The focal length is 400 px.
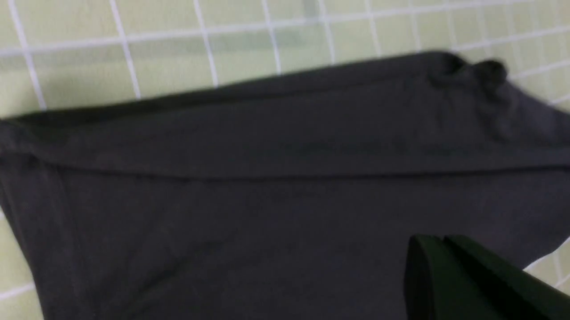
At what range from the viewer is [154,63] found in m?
0.229

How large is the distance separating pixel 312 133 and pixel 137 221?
128 mm

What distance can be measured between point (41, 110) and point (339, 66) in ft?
0.625

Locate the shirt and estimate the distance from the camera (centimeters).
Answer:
(267, 199), 26.3 centimeters

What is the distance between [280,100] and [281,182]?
55 mm

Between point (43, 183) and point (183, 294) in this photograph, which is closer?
point (43, 183)

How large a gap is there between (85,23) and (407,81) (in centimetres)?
23.3

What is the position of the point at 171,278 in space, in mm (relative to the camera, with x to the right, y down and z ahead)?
(-66, 66, 233)

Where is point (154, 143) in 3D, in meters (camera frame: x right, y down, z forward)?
(-0.074, -0.012, 0.228)

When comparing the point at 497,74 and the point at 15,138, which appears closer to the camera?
the point at 15,138

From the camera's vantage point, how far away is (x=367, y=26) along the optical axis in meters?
0.308

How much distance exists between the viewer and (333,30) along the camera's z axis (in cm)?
29.2

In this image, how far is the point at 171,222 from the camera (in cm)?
23.3

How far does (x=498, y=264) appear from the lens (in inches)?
3.79

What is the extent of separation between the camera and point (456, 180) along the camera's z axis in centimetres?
35.3

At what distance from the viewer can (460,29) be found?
0.360m

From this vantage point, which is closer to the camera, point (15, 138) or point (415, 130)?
point (15, 138)

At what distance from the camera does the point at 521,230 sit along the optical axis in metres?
0.400
